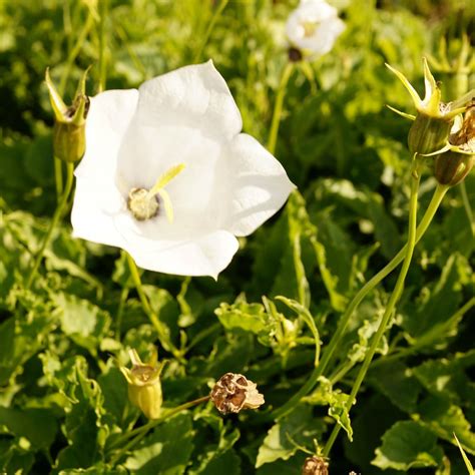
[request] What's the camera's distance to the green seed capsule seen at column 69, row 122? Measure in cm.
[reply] roughly 23.1 cm
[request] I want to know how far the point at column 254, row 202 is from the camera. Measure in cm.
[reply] roughly 24.0 cm
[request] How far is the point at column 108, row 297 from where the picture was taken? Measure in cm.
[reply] roughly 30.2 cm
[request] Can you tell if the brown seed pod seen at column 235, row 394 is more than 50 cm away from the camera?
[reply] nope
